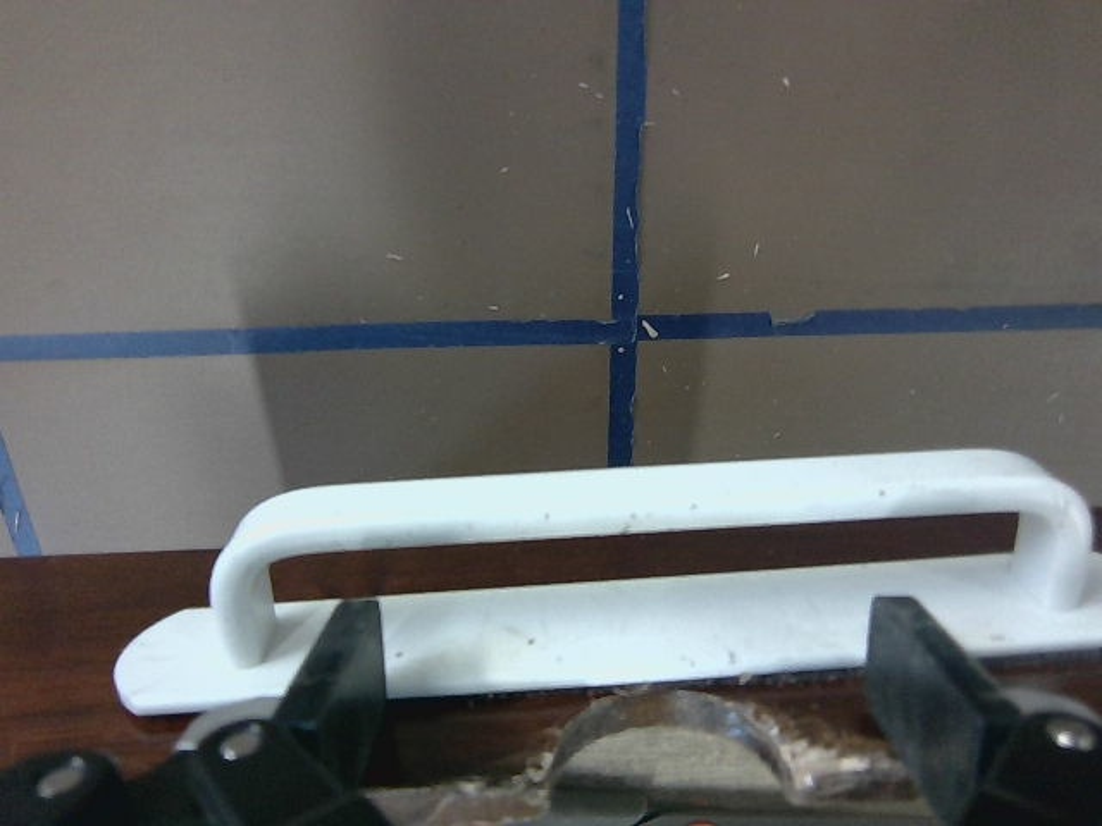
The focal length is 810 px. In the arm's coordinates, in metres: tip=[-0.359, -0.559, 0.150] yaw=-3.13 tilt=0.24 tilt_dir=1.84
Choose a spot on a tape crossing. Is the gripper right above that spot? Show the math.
Tape crossing: pixel (624, 327)
Going straight down, the gripper lands at: (577, 341)
Gap right in the picture ≈ 0.018 m
Gap up in the picture ≈ 0.005 m
Picture right, in the arm's axes = (cos(yaw), sin(yaw)) = (cos(-3.13), sin(-3.13)) = (-1.000, -0.012)
Picture up, in the arm's axes = (-sin(yaw), cos(yaw)) = (0.012, -1.000)
Move = gap right · picture right + gap up · picture up = 0.018 · (-1.000, -0.012) + 0.005 · (0.012, -1.000) = (-0.018, -0.005) m
Goal = tip + move = (-0.359, -0.559) + (-0.018, -0.005) = (-0.377, -0.564) m
Distance to move = √((-0.018)² + (-0.005)²) = 0.019 m
Lined up (within 0.02 m)? 0.019 < 0.02, so yes
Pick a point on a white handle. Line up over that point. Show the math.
White handle: pixel (637, 498)
Going straight down, the gripper lands at: (577, 341)
Gap right in the picture ≈ 0.003 m
Gap up in the picture ≈ 0.025 m (measured in the arm's xy plane; from this camera angle, the point appears below the landing spot)
Picture right, in the arm's axes = (cos(yaw), sin(yaw)) = (cos(-3.13), sin(-3.13)) = (-1.000, -0.012)
Picture up, in the arm's axes = (-sin(yaw), cos(yaw)) = (0.012, -1.000)
Move = gap right · picture right + gap up · picture up = 0.003 · (-1.000, -0.012) + 0.025 · (0.012, -1.000) = (-0.003, -0.025) m
Goal = tip + move = (-0.359, -0.559) + (-0.003, -0.025) = (-0.362, -0.584) m
Distance to move = √((-0.003)² + (-0.025)²) = 0.025 m
Lined up to begin with (within 0.02 m)? 0.025 ≥ 0.02, so no
